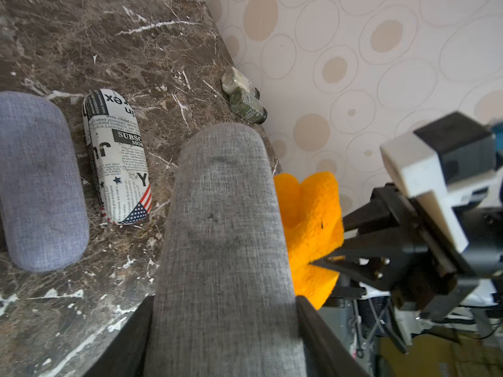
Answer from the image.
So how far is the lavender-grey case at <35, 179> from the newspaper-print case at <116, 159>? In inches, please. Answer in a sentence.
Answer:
The estimated distance from the newspaper-print case at <116, 159> to the lavender-grey case at <35, 179> is 3.0in.
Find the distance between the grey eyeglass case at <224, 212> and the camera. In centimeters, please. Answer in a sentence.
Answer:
The z-distance from the camera to the grey eyeglass case at <224, 212> is 10.1cm.
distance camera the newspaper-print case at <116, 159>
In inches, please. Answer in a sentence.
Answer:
The newspaper-print case at <116, 159> is at a depth of 9.5in.
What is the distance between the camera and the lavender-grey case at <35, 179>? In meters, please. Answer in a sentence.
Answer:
The depth of the lavender-grey case at <35, 179> is 0.185m.
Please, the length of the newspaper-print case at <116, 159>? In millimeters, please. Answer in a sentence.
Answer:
In the real world, the longest dimension of the newspaper-print case at <116, 159> is about 160mm.
